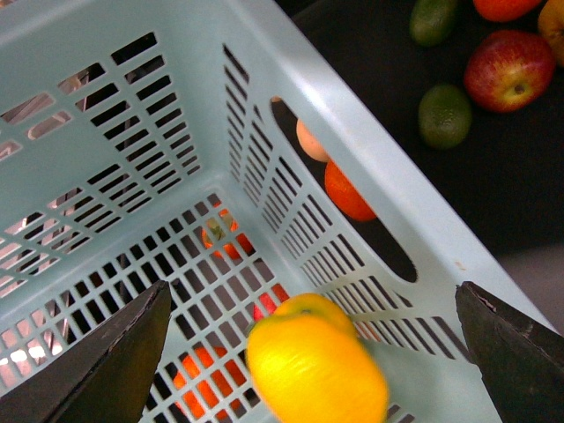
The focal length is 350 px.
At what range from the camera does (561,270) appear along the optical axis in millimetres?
335

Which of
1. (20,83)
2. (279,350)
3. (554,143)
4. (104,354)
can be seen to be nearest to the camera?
(104,354)

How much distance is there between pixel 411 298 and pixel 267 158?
4.56 inches

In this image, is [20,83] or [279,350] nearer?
[20,83]

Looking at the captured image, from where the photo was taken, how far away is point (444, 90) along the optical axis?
391 mm

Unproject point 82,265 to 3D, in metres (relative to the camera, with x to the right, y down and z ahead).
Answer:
(-0.174, 0.043, 0.304)

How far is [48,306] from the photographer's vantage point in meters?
0.30

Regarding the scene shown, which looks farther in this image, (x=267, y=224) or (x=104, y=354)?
(x=267, y=224)

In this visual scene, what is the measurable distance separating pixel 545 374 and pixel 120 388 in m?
0.09

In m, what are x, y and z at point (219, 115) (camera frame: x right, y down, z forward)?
(-0.042, -0.068, 0.237)

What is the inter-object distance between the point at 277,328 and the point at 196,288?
170mm

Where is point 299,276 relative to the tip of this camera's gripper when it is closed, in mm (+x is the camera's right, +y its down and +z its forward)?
(7, 30, 205)

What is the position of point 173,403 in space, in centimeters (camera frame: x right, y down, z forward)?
(-8.8, 15.1, 28.1)

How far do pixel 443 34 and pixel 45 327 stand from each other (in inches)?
20.98

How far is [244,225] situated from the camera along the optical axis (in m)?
0.32

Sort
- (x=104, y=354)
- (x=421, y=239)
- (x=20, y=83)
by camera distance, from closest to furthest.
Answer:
(x=104, y=354) → (x=421, y=239) → (x=20, y=83)

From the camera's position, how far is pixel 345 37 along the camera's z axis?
0.53 meters

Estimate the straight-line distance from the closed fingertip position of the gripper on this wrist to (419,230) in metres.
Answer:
0.05

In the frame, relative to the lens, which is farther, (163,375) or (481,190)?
(481,190)

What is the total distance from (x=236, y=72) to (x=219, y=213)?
16.0cm

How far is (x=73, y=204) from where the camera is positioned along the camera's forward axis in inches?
9.54

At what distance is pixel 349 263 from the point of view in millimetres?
214

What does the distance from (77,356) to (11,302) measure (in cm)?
29.0

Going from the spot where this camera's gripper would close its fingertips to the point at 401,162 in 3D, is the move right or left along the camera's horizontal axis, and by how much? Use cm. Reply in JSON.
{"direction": "right", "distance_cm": 3.7}

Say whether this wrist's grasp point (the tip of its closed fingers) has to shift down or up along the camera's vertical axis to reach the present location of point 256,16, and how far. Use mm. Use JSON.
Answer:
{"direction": "up", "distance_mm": 105}

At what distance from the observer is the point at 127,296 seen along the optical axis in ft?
1.10

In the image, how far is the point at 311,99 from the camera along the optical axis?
0.14 meters
